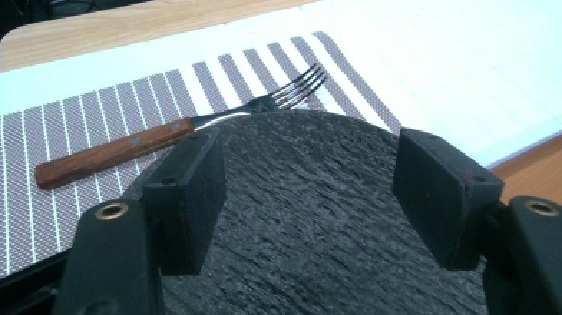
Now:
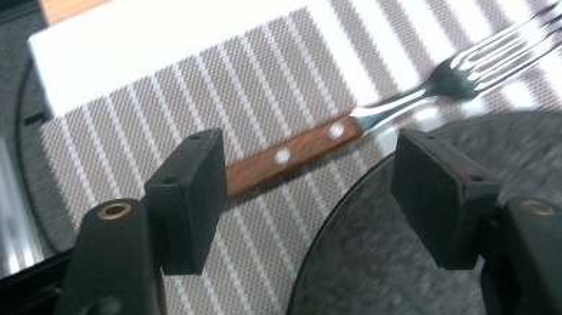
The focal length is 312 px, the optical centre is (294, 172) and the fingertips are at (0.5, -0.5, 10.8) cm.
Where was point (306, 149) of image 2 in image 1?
[152, 136]
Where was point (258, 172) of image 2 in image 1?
[114, 150]
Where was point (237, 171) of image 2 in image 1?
[99, 149]
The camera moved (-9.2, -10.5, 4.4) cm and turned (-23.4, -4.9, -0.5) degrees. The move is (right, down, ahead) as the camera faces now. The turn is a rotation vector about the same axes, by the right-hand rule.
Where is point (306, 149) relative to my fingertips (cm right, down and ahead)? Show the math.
Same point in image 1: (152, 136)
Lens distortion: small
Without the rotation = (152, 136) rotated by (23.4, 4.9, 0.5) degrees = (167, -5)
Shift in y = -5 − 149 = -154 px
Pixels from centre = -5 − 172 = -177 px
Depth = (focal length × move down − pixels from centre × move ahead) / shift = (312 × (-10.5) − (-177) × 4.4) / (-154) = (-3276 − (-778.8)) / (-154) = -2497.2 / (-154) = 16.2 cm
Right of the camera = (x − centre x) × depth / focal length = (306 − 294) × 16.2 / 312 = 0.6 cm
Down from the camera = (y − centre y) × depth / focal length = (149 − 172) × 16.2 / 312 = -1.2 cm
From the fingertips = (right, down, depth) − fingertips = (0.6, -1.2, 16.2) − (0.5, -0.5, 10.8) = (0.1, -0.7, 5.4) cm
Would the fingertips close on that exact spot? no
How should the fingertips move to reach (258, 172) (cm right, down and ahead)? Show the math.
Same point in image 1: (114, 150)
Lens distortion: small
Without the rotation = (114, 150) rotated by (23.4, 4.9, 0.5) degrees = (130, 13)
Shift in y = 13 − 172 = -159 px
Pixels from centre = 13 − 172 = -159 px
Depth = (focal length × move down − pixels from centre × move ahead) / shift = (312 × (-10.5) − (-159) × 4.4) / (-159) = (-3276 − (-699.6)) / (-159) = -2576.4 / (-159) = 16.2 cm
Right of the camera = (x − centre x) × depth / focal length = (258 − 294) × 16.2 / 312 = -1.9 cm
Down from the camera = (y − centre y) × depth / focal length = (172 − 172) × 16.2 / 312 = 0.0 cm
From the fingertips = (right, down, depth) − fingertips = (-1.9, 0.0, 16.2) − (0.5, -0.5, 10.8) = (-2.4, 0.5, 5.4) cm
Would the fingertips close on that exact spot? no
